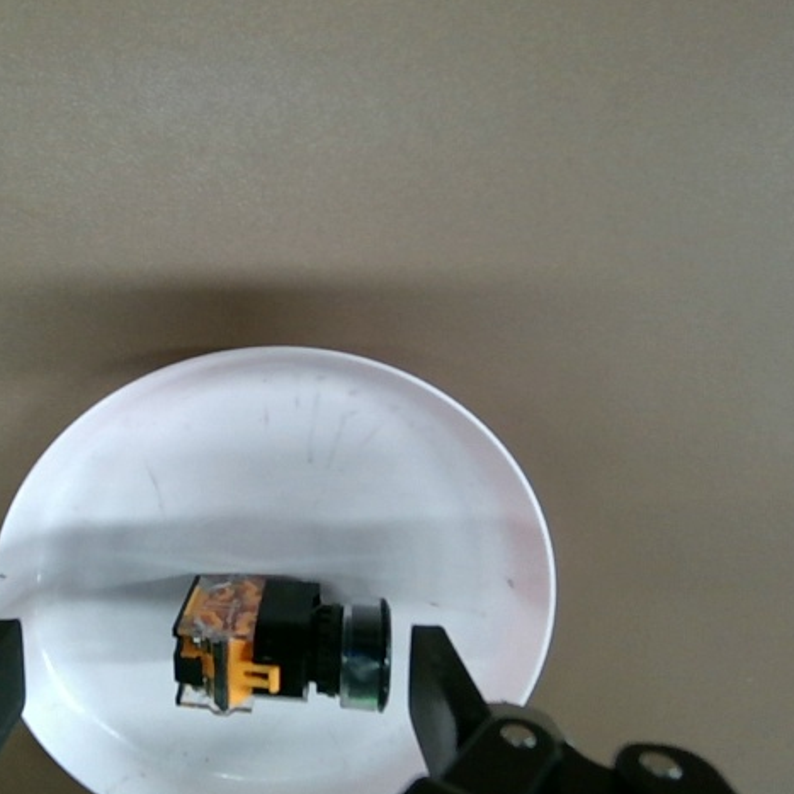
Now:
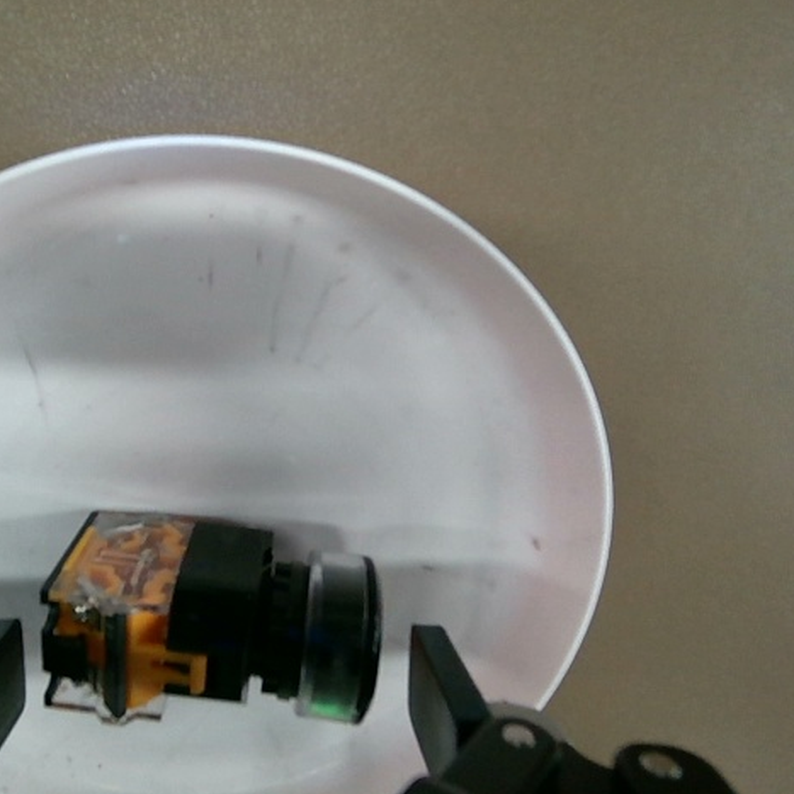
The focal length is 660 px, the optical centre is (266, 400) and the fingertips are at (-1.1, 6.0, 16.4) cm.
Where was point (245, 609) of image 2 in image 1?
[302, 636]
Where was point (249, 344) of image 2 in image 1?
[294, 458]
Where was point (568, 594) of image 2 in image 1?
[534, 618]
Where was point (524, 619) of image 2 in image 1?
[504, 638]
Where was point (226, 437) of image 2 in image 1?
[283, 521]
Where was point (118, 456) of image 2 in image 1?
[211, 537]
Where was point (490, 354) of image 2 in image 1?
[458, 454]
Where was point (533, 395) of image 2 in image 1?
[491, 480]
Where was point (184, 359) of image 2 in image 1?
[252, 471]
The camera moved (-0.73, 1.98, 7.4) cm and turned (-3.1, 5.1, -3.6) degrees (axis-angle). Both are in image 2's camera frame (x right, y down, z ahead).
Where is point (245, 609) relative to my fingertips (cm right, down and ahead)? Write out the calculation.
In image 1: (302, 636)
Lens distortion: small, but the point shifts too little to triangulate reliably
Depth ≈ 12.8 cm
Right of the camera = (x − centre x) × depth / focal length = (245 − 266) × 12.8 / 660 = -0.4 cm
Down from the camera = (y − centre y) × depth / focal length = (609 − 400) × 12.8 / 660 = 4.1 cm
Offset = (right, down, depth) − fingertips = (-0.4, 4.1, 12.8) − (-1.1, 6.0, 16.4) = (0.7, -1.9, -3.6) cm
Would closing now pinch that exact spot? no
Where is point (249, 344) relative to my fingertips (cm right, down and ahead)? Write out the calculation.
In image 1: (294, 458)
Lens distortion: small
With the camera's turn undone = (294, 458) rotated by (3.1, -5.1, 3.6) degrees = (233, 422)
Shift in y = 422 − 344 = 78 px
Pixels from centre = 422 − 400 = 22 px
Depth = (focal length × move down − pixels from centre × move ahead) / shift = (660 × 1.98 − 22 × 7.4) / 78 = (1306.8 − 162.8) / 78 = 1144 / 78 = 14.7 cm
Right of the camera = (x − centre x) × depth / focal length = (249 − 266) × 14.7 / 660 = -0.4 cm
Down from the camera = (y − centre y) × depth / focal length = (344 − 400) × 14.7 / 660 = -1.2 cm
Offset = (right, down, depth) − fingertips = (-0.4, -1.2, 14.7) − (-1.1, 6.0, 16.4) = (0.7, -7.2, -1.7) cm
Would closing now pinch that exact spot? no
